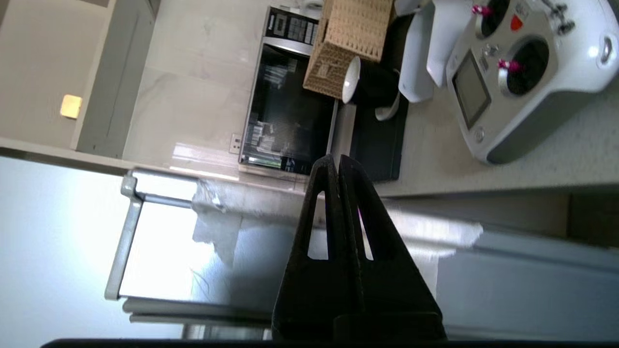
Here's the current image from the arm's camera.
Input: Can you see a white remote controller? (Y/N)
Output: Y
Input: distance from camera to the spot at pixel [363, 136]?
Output: 0.771 m
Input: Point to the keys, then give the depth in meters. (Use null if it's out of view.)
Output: null
